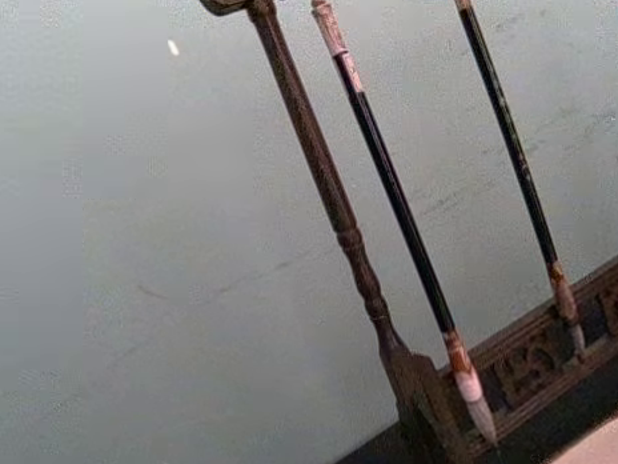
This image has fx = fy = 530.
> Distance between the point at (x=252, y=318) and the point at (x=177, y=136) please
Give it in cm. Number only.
14.7
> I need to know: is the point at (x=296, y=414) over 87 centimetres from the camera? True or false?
false
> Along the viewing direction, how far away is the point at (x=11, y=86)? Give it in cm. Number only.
34.9
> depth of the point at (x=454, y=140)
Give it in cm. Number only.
44.5
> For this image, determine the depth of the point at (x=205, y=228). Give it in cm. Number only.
39.6
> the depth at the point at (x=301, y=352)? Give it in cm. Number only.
42.9
